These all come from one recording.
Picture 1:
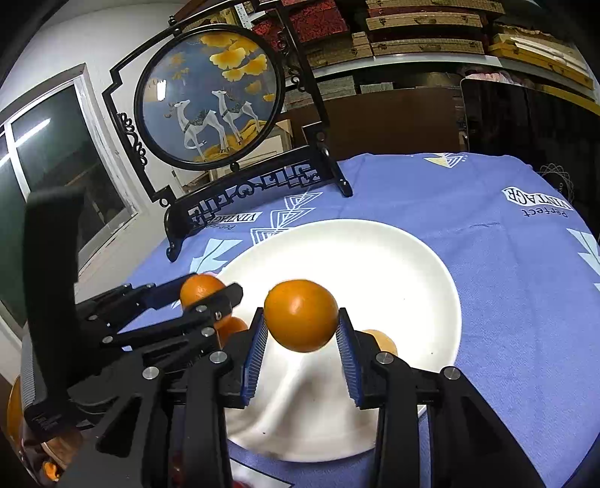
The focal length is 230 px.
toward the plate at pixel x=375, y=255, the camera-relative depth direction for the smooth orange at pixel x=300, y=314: farther
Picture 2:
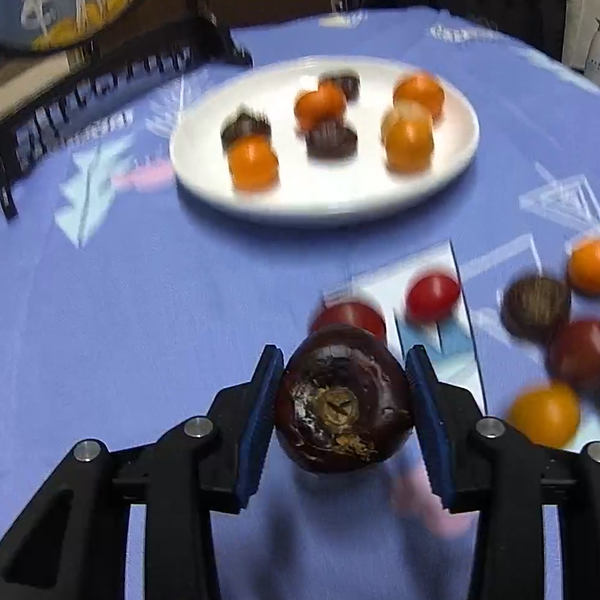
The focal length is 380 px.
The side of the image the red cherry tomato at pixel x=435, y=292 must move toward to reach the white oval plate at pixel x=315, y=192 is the left.
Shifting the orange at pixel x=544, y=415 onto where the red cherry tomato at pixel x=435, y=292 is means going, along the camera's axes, 0.04 meters to the left, 0.05 meters up and 0.05 meters forward.
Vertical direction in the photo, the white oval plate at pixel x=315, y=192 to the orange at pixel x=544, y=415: down.
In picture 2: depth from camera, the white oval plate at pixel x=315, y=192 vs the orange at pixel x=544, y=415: farther
